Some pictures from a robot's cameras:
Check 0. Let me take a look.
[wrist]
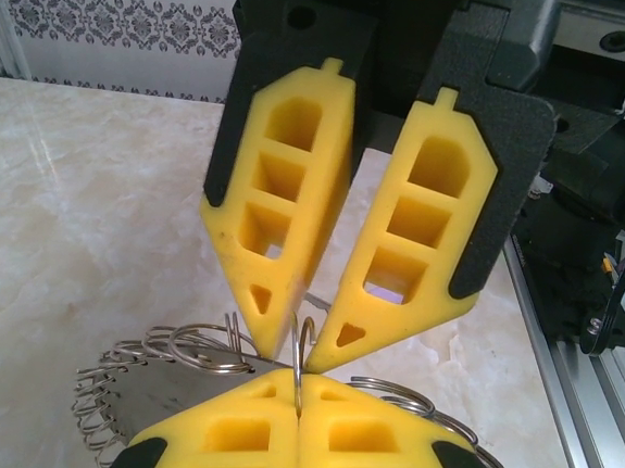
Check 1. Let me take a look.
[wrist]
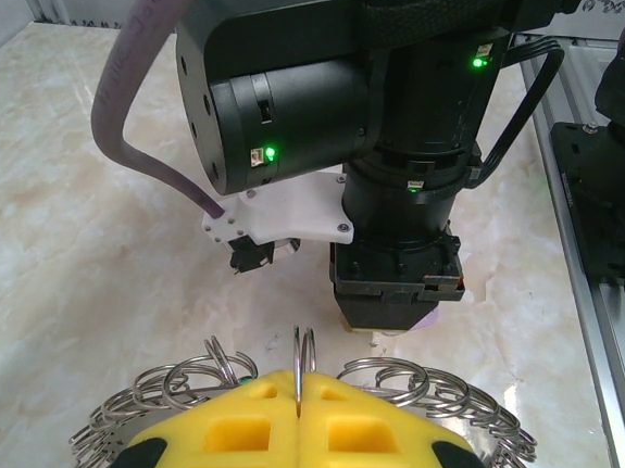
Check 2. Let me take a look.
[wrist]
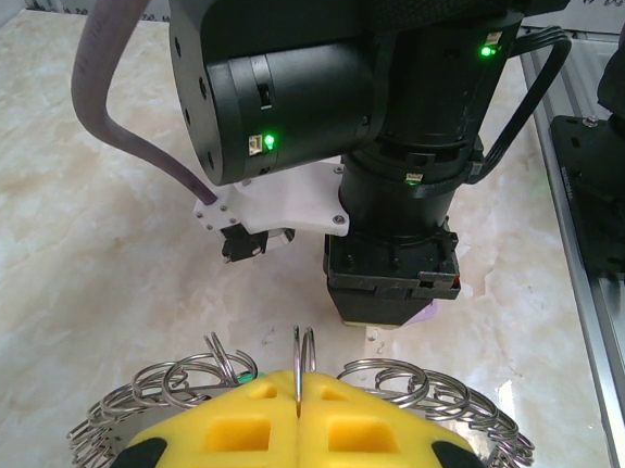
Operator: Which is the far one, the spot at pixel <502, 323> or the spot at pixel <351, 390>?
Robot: spot at pixel <502, 323>
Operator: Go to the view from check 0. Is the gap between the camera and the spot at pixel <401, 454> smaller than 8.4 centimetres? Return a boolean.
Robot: True
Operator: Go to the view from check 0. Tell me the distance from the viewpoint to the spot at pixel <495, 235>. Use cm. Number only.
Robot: 8.2
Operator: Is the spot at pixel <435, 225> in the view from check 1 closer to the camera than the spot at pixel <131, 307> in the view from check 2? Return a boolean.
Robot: True
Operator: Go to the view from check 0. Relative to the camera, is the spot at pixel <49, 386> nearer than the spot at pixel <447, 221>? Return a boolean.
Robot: False
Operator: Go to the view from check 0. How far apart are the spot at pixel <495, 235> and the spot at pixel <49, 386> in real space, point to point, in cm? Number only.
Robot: 30.4
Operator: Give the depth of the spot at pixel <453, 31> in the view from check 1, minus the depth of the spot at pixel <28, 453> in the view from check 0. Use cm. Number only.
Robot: -10.6
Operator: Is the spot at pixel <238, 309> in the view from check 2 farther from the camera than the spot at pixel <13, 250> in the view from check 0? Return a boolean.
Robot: False
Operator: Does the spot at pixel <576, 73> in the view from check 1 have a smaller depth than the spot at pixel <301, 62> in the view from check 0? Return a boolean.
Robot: False
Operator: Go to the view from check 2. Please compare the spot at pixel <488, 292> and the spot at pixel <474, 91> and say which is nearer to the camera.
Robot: spot at pixel <474, 91>
